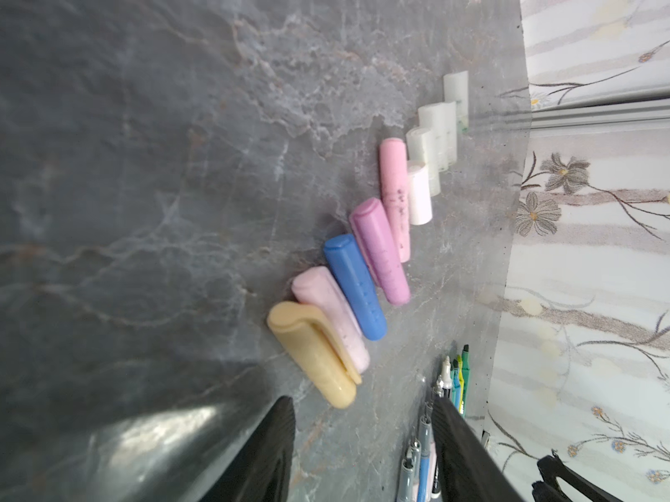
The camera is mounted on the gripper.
Prompt: How far is the spot at (349, 183) from me, looking through this camera?
Response: 12.1cm

Prompt: closest to cam between the spot at (35, 263) and the spot at (539, 295)?
Response: the spot at (35, 263)

Prompt: How far is it from the spot at (650, 67) over to the spot at (349, 183)?
Response: 69.6cm

